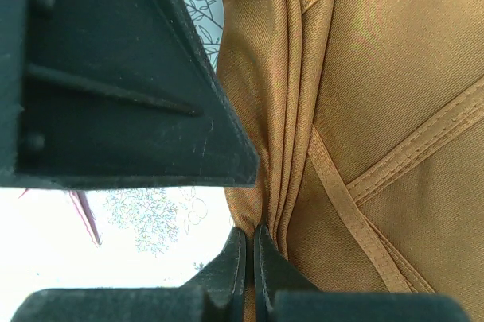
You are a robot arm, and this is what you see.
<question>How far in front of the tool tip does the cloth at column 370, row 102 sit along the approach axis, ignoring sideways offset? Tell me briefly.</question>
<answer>It's 2.5 cm.</answer>
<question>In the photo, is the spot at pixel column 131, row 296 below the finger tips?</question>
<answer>Yes.</answer>
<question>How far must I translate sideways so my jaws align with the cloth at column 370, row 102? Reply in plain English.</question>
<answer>For the cloth at column 370, row 102: 4.7 cm to the right.</answer>
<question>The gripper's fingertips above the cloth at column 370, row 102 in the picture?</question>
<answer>No.</answer>
